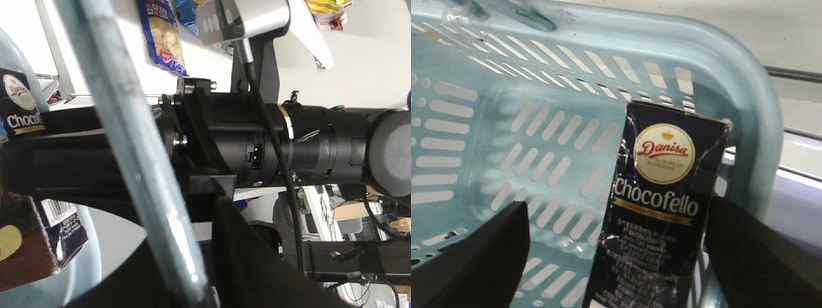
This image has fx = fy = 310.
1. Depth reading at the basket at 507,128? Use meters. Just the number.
0.322
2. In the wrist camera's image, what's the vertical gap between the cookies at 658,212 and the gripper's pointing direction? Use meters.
0.008 up
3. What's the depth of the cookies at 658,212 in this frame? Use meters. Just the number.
0.113
